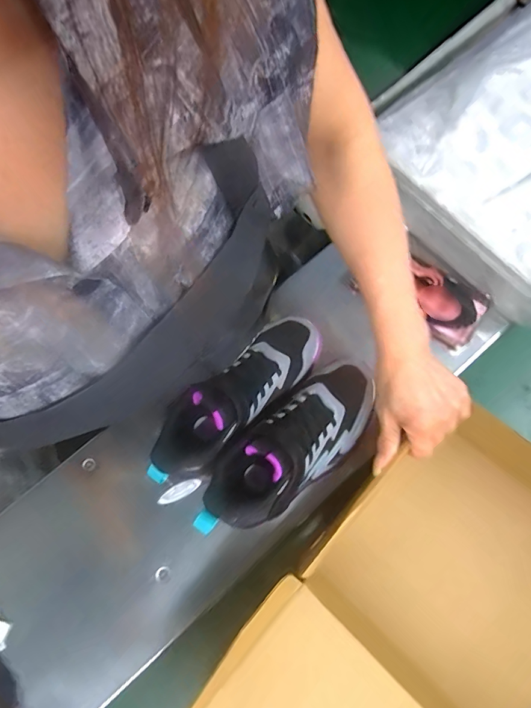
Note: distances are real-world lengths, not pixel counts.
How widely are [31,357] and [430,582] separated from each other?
0.476 m

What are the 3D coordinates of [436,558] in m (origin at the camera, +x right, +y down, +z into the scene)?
(0.196, 0.234, 0.457)

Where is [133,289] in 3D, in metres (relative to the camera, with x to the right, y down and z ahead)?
(-0.069, -0.033, 0.208)

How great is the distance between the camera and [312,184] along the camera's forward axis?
26.6 cm

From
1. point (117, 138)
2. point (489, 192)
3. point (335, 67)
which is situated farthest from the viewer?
point (489, 192)

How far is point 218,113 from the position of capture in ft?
0.589

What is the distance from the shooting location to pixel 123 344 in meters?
0.219

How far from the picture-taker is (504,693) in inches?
15.91

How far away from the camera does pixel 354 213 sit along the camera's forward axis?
1.092 ft

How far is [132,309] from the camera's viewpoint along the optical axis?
0.705 feet

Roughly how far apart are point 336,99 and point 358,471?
1.280 feet

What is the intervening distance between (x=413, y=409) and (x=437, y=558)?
221mm

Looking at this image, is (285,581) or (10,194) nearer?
(10,194)

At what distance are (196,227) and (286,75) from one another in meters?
0.094

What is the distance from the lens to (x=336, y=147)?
316mm

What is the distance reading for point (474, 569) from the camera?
17.34 inches

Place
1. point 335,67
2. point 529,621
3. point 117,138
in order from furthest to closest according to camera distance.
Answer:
point 529,621 → point 335,67 → point 117,138

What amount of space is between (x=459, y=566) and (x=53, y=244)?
0.502 meters

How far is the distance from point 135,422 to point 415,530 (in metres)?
0.418

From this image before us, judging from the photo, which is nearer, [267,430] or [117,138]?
[117,138]

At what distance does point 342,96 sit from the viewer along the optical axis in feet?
0.979

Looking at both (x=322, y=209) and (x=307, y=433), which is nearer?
(x=322, y=209)

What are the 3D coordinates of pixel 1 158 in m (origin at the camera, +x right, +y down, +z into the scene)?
(-0.092, -0.068, 0.139)
